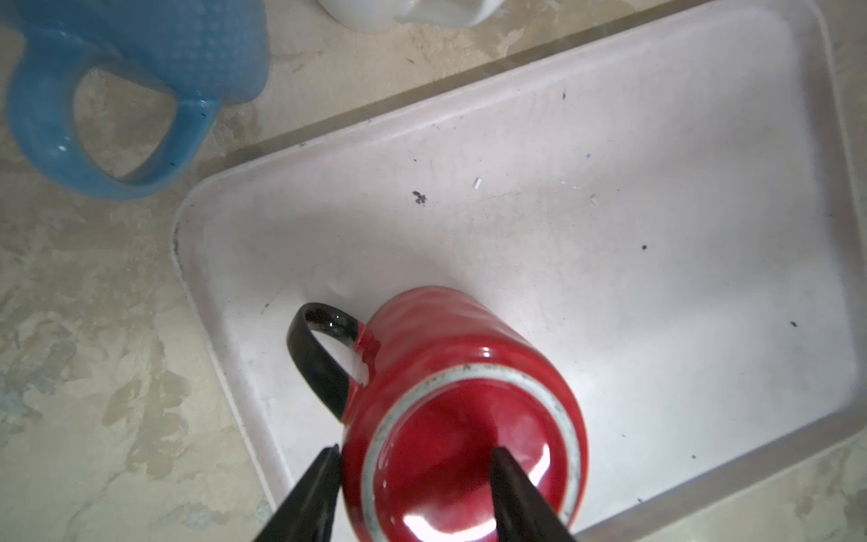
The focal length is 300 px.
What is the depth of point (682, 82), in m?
0.161
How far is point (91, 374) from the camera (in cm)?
15.9
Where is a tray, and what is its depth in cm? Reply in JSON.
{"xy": [651, 232], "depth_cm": 17.1}
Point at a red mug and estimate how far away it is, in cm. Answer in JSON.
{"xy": [459, 392], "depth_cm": 8.7}
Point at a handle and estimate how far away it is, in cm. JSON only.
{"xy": [317, 356], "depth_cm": 10.9}
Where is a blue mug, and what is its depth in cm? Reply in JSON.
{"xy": [188, 48], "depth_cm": 9.5}
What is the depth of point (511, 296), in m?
0.169
